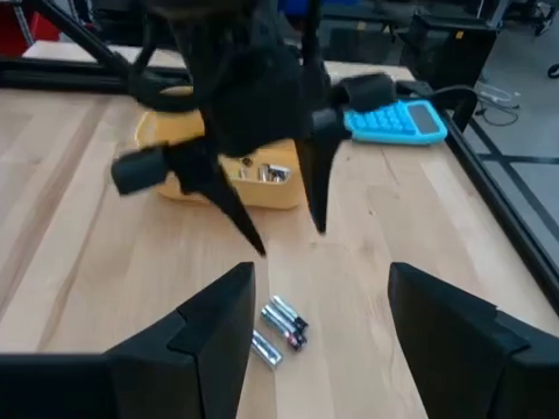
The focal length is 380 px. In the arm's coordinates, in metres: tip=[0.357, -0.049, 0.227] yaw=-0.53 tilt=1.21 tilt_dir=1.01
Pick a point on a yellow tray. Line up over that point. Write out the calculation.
Yellow tray: at (163, 127)
Where the gripper would land: below the picture
Error right in the picture ~ -0.156 m
Error up in the picture ~ 0.365 m
Picture right, in the arm's axes = (cos(yaw), sin(yaw)) = (cos(-0.53), sin(-0.53)) = (0.863, -0.506)
Picture up, in the arm's axes = (-sin(yaw), cos(yaw)) = (0.506, 0.863)
Move = error right * picture right + error up * picture up = -0.156 * (0.863, -0.506) + 0.365 * (0.506, 0.863) = (0.050, 0.394) m
Goal = tip + move = (0.357, -0.049) + (0.050, 0.394) = (0.407, 0.345) m
Distance to move = sqrt(0.050**2 + 0.394**2) = 0.397 m
Lined up before moving (within 0.02 m)? 0.397 >= 0.02, so no
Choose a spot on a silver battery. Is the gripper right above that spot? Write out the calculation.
Silver battery: at (261, 347)
Where the gripper would land: below the picture
Error right in the picture ~ -0.013 m
Error up in the picture ~ 0.104 m
Picture right, in the arm's axes = (cos(yaw), sin(yaw)) = (cos(-0.53), sin(-0.53)) = (0.863, -0.506)
Picture up, in the arm's axes = (-sin(yaw), cos(yaw)) = (0.506, 0.863)
Move = error right * picture right + error up * picture up = -0.013 * (0.863, -0.506) + 0.104 * (0.506, 0.863) = (0.041, 0.096) m
Goal = tip + move = (0.357, -0.049) + (0.041, 0.096) = (0.398, 0.047) m
Distance to move = sqrt(0.041**2 + 0.096**2) = 0.104 m
Lined up (within 0.02 m)? 0.104 >= 0.02, so no
